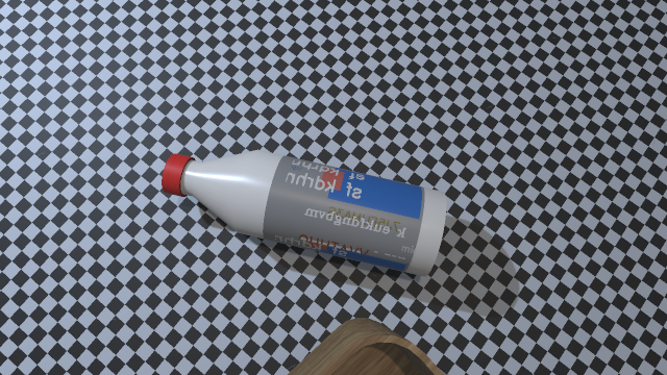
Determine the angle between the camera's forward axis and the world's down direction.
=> 13 degrees
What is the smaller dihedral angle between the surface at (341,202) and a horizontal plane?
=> 2 degrees
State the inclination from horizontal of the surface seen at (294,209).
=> 20 degrees
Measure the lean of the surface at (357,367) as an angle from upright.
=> 90 degrees
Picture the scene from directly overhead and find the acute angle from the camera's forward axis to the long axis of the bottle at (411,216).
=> 81 degrees
